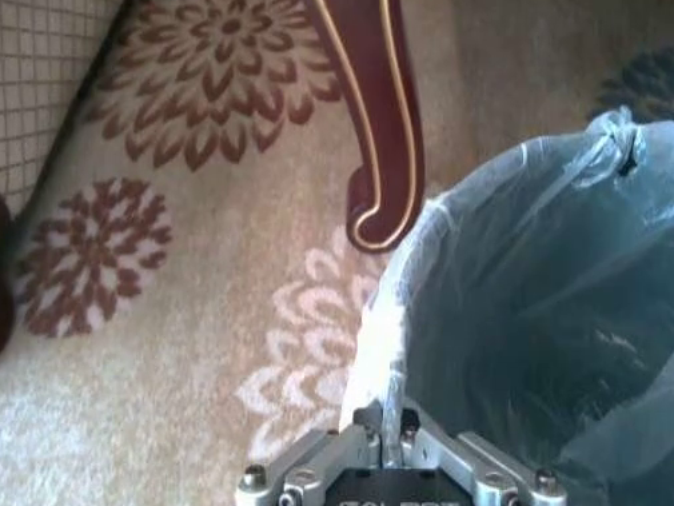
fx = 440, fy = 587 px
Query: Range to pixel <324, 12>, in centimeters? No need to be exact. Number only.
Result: 41
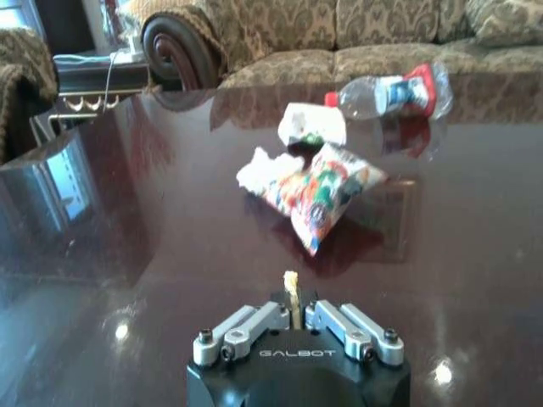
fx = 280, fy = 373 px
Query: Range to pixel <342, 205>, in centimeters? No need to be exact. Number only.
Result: 28
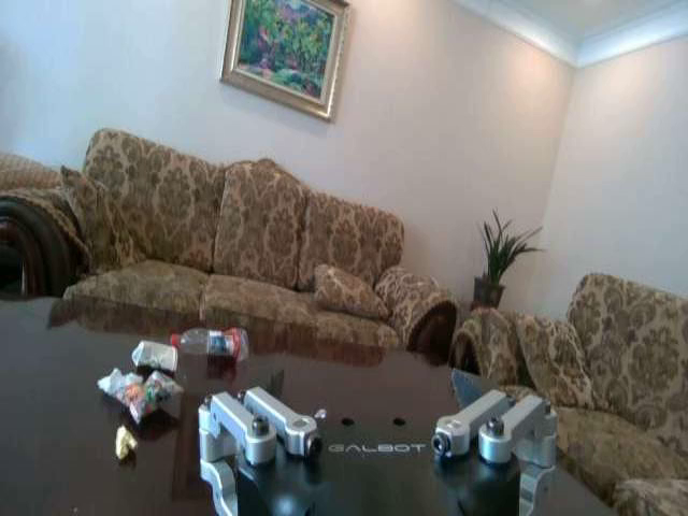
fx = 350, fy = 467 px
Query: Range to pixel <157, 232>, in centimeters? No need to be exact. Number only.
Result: 214
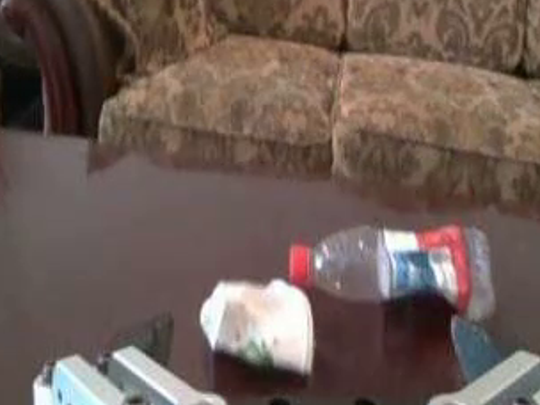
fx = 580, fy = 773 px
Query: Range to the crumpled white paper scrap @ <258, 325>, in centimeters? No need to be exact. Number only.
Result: 55
